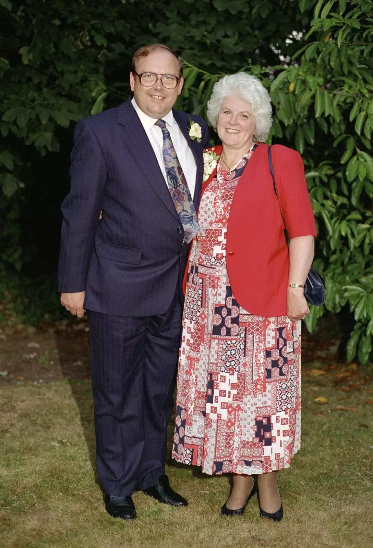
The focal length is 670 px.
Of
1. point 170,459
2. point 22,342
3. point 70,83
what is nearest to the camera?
point 170,459

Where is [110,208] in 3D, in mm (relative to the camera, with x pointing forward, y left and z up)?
(2834, 322, 278)

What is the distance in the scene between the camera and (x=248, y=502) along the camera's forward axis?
3.17 m

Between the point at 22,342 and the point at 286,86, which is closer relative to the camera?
the point at 286,86

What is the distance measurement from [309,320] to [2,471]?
2.05 meters

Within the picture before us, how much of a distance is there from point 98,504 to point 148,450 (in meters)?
0.34

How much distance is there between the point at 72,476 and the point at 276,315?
1461 millimetres

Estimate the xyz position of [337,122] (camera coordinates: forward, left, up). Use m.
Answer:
(3.83, -0.87, 0.87)

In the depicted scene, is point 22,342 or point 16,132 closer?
point 16,132

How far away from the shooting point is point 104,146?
9.05 ft

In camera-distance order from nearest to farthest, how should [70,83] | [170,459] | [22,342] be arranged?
[170,459]
[70,83]
[22,342]

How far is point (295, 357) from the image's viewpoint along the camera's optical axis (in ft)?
9.55

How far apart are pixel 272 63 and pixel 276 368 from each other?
9.89ft

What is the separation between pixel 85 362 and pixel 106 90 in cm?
245

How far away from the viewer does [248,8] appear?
179 inches

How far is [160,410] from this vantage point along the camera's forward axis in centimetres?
322

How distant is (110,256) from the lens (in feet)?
9.32

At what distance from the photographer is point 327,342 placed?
647cm

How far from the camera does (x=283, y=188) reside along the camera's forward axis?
278 centimetres

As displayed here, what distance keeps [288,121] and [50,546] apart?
2.48 meters

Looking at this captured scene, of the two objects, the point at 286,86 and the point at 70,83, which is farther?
the point at 70,83

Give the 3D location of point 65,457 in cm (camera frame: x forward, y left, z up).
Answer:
(370, 67, -102)

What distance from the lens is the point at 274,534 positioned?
291cm
